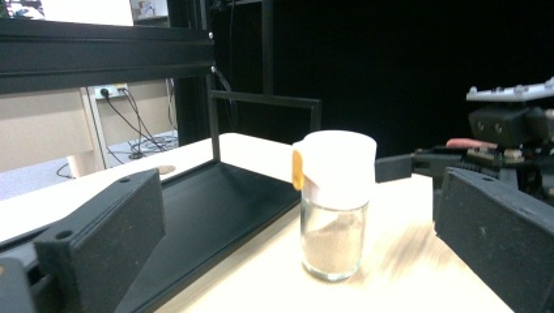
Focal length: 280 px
viewer distance to pixel (213, 198)	39 cm
farthest of pixel (353, 150) and pixel (71, 202)	pixel (71, 202)
depth of pixel (342, 24)	102 cm
pixel (135, 61) depth	35 cm
pixel (71, 202) → pixel (213, 198) length	22 cm
spatial distance pixel (135, 61) to pixel (353, 150)	29 cm
pixel (224, 141) z-depth	66 cm
distance from camera to pixel (416, 39)	89 cm
